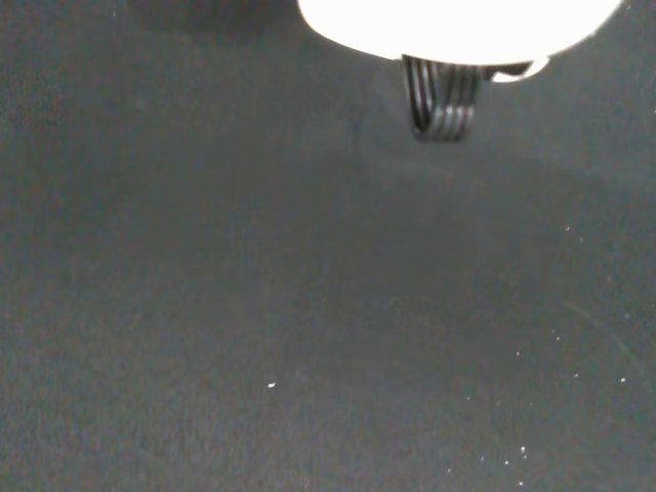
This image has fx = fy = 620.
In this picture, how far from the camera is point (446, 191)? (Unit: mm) 301 mm
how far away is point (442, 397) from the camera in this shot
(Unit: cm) 29.3 cm
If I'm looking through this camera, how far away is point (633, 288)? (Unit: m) 0.297 m
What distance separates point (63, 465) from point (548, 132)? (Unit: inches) 10.9 in
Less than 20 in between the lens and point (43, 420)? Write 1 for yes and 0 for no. 1
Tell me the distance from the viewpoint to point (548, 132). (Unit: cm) 30.3 cm
